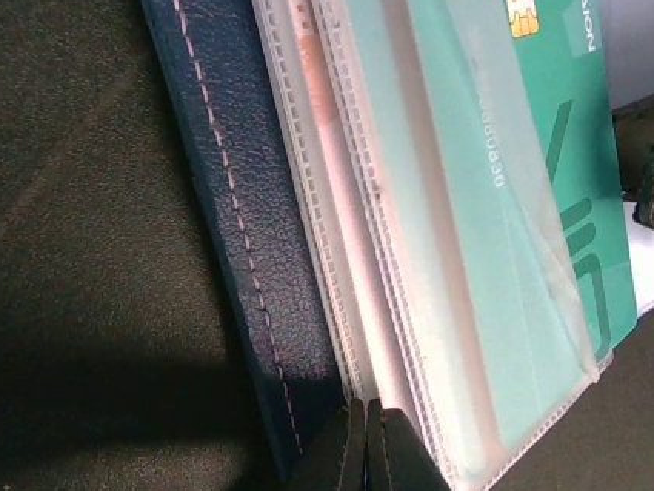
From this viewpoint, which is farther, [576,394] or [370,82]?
[576,394]

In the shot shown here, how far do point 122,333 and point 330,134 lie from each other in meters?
0.04

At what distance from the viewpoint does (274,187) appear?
8.6cm

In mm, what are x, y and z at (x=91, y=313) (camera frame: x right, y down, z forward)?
(-30, 9, 78)

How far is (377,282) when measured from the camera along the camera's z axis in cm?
9.3

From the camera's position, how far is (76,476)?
3.08 inches

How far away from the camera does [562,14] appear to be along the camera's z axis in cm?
11.2

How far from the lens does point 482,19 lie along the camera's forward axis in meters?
0.10

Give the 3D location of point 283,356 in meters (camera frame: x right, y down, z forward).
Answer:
(-0.006, 0.016, 0.090)

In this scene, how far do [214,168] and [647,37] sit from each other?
4.45 inches

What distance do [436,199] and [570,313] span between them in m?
0.05

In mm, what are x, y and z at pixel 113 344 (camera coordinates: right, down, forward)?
(-28, 13, 80)

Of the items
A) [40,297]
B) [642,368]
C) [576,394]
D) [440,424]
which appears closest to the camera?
[40,297]

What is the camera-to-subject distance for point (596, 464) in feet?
0.50

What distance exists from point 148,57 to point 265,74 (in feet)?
0.05

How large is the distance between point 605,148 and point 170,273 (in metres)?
0.09

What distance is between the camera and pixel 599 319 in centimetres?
12.8

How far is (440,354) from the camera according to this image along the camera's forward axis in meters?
0.10

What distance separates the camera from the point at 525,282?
4.35 inches

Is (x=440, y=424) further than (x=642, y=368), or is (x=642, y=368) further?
(x=642, y=368)

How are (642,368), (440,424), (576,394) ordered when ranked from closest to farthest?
1. (440,424)
2. (576,394)
3. (642,368)

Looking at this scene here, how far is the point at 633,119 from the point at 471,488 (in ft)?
0.28

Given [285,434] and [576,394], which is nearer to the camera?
[285,434]
